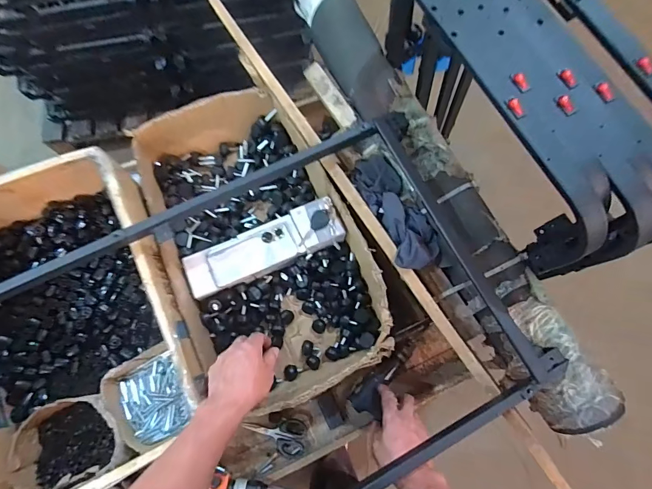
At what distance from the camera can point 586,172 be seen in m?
0.45

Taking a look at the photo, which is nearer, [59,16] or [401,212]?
[401,212]

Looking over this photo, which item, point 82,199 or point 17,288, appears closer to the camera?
point 17,288

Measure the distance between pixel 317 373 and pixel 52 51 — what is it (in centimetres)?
130.3

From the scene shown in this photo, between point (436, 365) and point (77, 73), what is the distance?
145.5cm

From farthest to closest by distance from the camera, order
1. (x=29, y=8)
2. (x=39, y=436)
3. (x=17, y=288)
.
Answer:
(x=29, y=8)
(x=39, y=436)
(x=17, y=288)

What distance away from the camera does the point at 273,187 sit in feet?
2.62

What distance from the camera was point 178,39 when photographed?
50.97 inches

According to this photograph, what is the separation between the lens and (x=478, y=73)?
49.4cm

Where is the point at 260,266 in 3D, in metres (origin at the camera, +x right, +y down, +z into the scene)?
(-0.125, 0.042, 0.712)

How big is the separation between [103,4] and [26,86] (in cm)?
42.5

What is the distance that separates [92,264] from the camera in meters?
0.72

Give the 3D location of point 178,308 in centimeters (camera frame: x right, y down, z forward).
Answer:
(-24.5, 10.6, 61.7)

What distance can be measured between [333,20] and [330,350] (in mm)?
678

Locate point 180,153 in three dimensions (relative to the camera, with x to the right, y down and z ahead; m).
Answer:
(-0.327, -0.204, 0.836)

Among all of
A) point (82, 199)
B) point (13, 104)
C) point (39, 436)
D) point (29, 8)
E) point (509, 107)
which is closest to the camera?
point (509, 107)

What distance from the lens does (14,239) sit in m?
0.72

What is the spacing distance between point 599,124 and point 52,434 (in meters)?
0.98

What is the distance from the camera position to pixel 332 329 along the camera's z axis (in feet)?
2.43

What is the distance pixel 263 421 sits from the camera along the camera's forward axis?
734 mm

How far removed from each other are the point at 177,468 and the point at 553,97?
629mm

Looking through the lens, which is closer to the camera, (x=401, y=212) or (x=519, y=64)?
(x=519, y=64)

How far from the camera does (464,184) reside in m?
0.65
